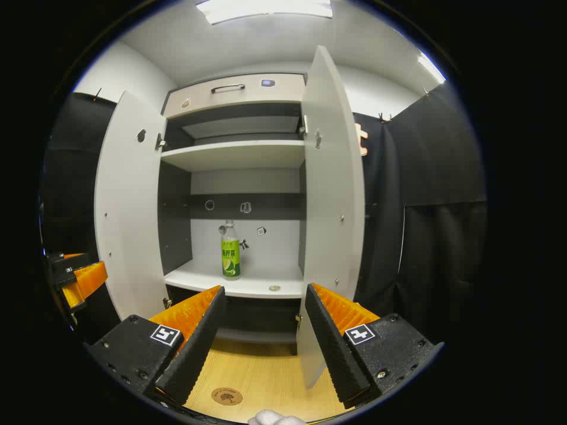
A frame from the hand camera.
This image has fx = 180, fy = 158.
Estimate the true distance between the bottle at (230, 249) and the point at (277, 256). 0.253 metres
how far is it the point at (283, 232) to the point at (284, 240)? 0.038 metres
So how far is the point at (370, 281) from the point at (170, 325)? 1.174 metres
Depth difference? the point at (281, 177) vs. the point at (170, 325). 0.695 metres
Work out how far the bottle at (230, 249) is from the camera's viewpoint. 0.580 metres
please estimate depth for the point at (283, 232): 0.764 metres
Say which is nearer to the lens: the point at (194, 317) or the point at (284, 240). The point at (194, 317)
